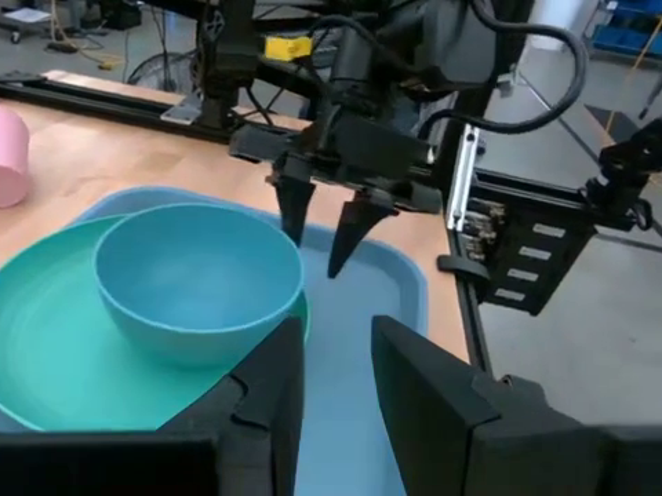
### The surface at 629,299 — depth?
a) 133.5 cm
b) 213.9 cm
b) 213.9 cm

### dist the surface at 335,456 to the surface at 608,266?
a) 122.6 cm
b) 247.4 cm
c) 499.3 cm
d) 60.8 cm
b) 247.4 cm

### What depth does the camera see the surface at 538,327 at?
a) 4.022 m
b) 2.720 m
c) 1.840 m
c) 1.840 m

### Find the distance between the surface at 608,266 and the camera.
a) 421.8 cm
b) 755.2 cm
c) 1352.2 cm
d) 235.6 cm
d) 235.6 cm

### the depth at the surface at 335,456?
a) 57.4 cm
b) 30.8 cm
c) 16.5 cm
b) 30.8 cm

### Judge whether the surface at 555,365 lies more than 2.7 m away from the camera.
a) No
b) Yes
a) No

